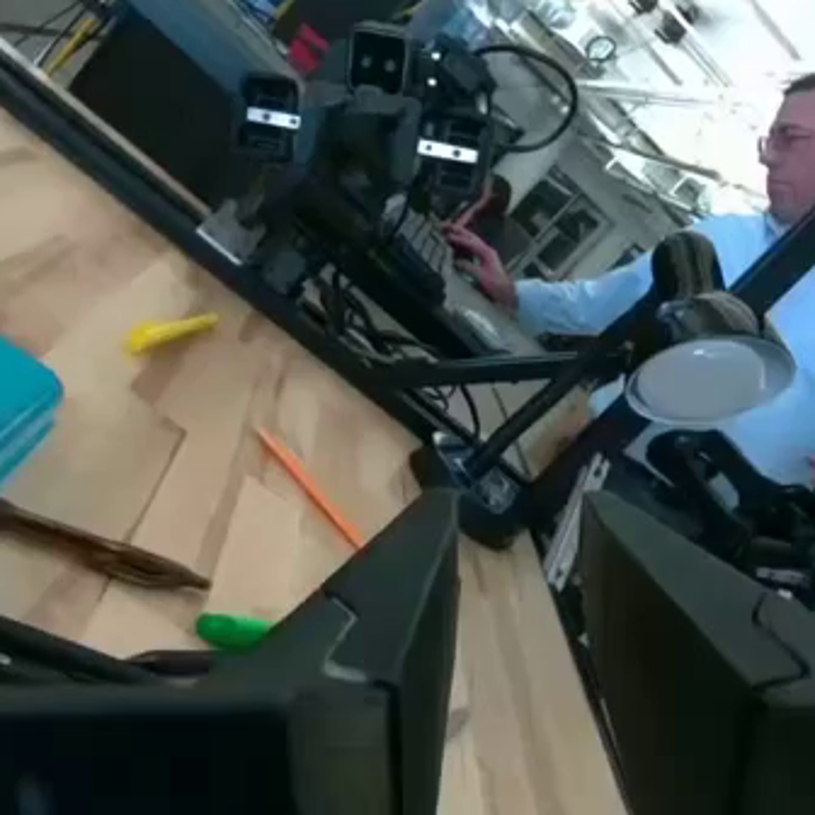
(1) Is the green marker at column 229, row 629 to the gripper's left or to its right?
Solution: Left, that's it.
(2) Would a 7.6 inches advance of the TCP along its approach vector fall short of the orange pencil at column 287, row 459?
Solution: Yes
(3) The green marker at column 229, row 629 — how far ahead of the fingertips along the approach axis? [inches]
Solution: Looks like 6.5 inches.
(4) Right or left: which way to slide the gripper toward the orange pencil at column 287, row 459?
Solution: Should be left.
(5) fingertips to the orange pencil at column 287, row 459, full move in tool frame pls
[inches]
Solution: Move the gripper 4.0 inches to the left, 5.2 inches down and 12.0 inches forward.
